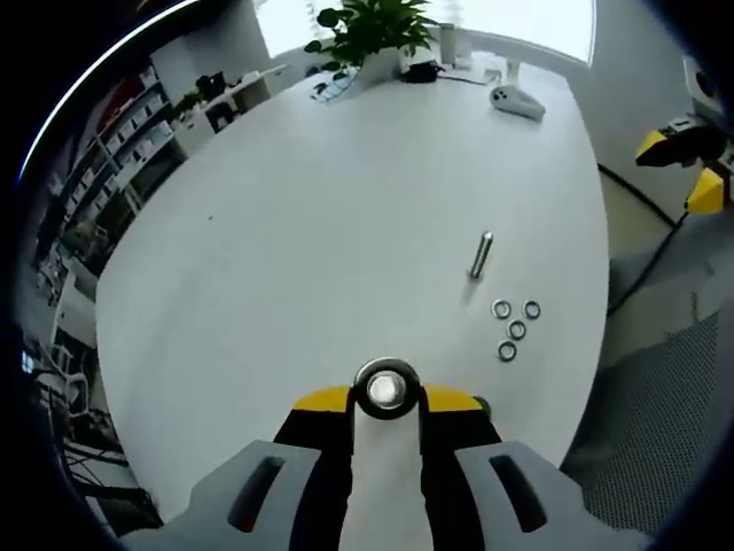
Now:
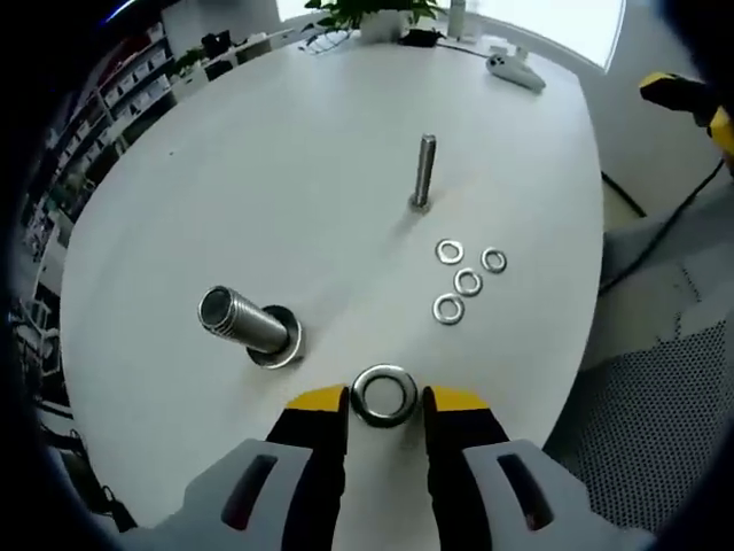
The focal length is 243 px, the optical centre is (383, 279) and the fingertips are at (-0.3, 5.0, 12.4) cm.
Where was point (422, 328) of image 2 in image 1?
[490, 367]
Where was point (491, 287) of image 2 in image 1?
[532, 330]
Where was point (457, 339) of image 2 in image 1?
[512, 371]
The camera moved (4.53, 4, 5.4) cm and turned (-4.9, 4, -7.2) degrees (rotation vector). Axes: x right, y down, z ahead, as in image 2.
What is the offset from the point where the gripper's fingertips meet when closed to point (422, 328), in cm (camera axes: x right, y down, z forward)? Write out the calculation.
Same point in image 1: (490, 367)
Lens distortion: too large to triangulate
Depth ≈ 13.7 cm
Right of the camera = (x − centre x) × depth ÷ focal length = (422 − 383) × 13.7 ÷ 243 = 2.2 cm
Down from the camera = (y − centre y) × depth ÷ focal length = (328 − 279) × 13.7 ÷ 243 = 2.8 cm
From the fingertips = (right, down, depth) − fingertips = (2.2, 2.8, 13.7) − (-0.3, 5.0, 12.4) = (2.5, -2.2, 1.3) cm
Is that point where the fingertips would close? no
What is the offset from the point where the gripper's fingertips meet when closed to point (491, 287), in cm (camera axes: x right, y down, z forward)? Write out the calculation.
Same point in image 1: (532, 330)
Lens distortion: too large to triangulate
Depth ≈ 14.7 cm
Right of the camera ≈ 7.0 cm
Down from the camera ≈ 0.5 cm
From the fingertips = (right, down, depth) − fingertips = (7.0, 0.5, 14.7) − (-0.3, 5.0, 12.4) = (7.3, -4.5, 2.3) cm
Is that point where the fingertips would close? no
